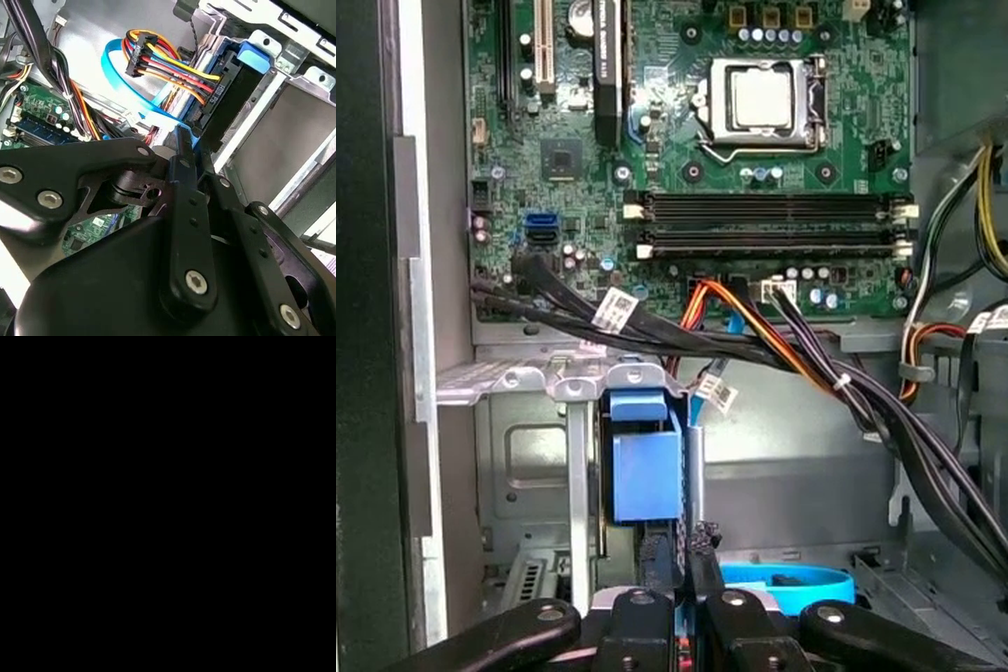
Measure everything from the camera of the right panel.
The disk at pixel (644, 456) lies at a distance from point (514, 602) of about 15.0 centimeters.
The actual distance between point (702, 102) and the metal cage at pixel (516, 376) is close to 20.9 centimeters.
From the camera, point (514, 602) is more distant than the disk at pixel (644, 456) by 9.6 centimeters.
From the lens, the metal cage at pixel (516, 376) is about 15.9 centimeters away.
